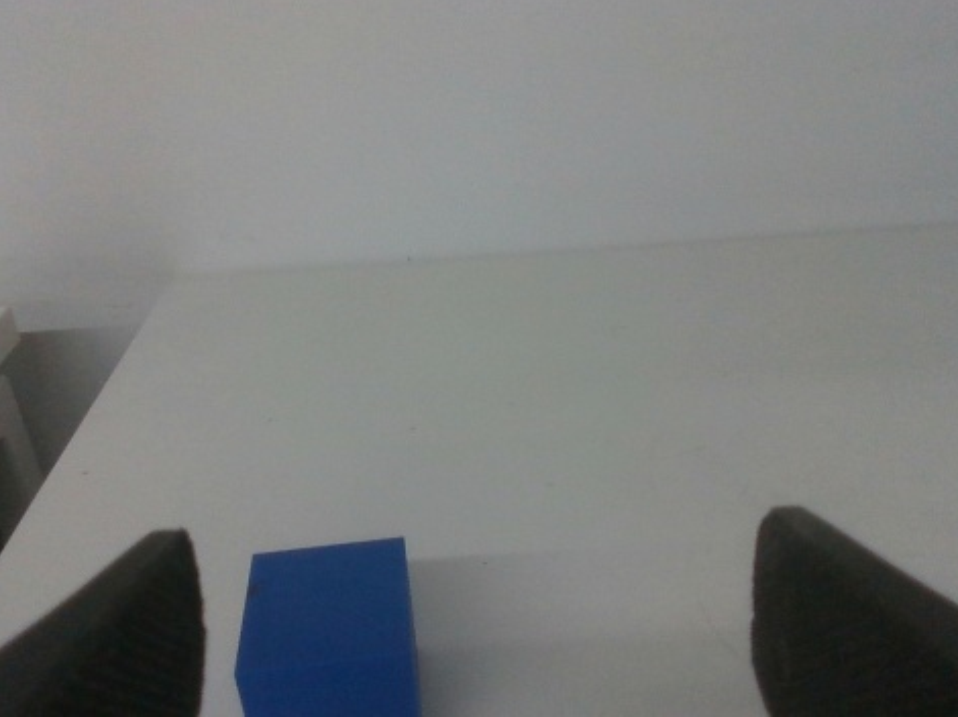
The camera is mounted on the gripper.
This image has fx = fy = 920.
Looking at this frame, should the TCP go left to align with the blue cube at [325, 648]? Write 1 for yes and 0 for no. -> 1
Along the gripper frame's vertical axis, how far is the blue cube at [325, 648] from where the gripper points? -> Down by 10.7 cm.
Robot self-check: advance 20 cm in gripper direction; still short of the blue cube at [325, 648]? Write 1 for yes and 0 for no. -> 0
